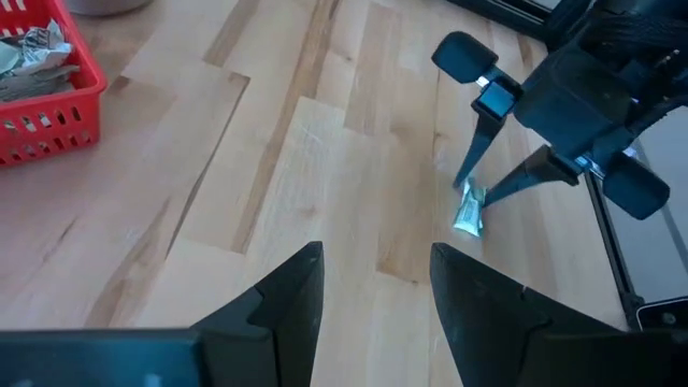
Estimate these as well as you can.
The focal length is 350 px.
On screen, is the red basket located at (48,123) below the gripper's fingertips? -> No.
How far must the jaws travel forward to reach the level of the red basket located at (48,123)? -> 9.6 cm in the pointing direction.
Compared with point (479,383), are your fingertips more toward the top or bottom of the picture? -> The fingertips are nearer the top of the picture than point (479,383).
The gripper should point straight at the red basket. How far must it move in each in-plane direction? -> Shift it 17.6 cm to the left and 2.9 cm up.
